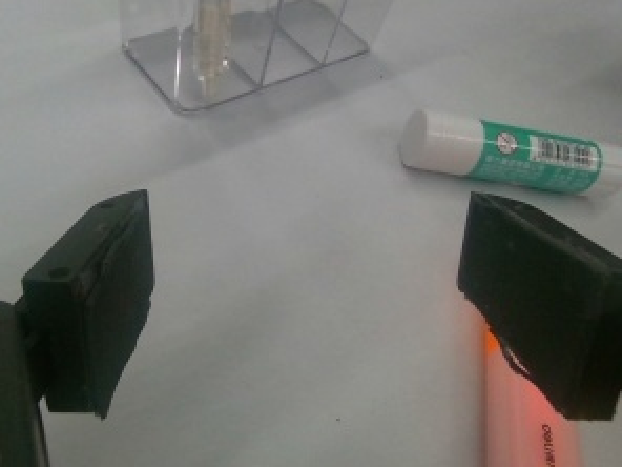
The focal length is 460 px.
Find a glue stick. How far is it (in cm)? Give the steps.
Position in the image: (454, 146)
Edges: (510, 182), (519, 128)
Size in the image = sqrt((519 - 510)^2 + (182 - 128)^2) = 55 px
Physical size: about 2.3 cm
Distance from the camera = focal length * physical size / size in the image = 460 * 2.3 / 55 = 19.2 cm
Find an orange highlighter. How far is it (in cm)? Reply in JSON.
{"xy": [530, 436], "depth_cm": 12.8}
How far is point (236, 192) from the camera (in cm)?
17.8
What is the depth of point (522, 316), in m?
0.08
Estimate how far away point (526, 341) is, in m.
0.08
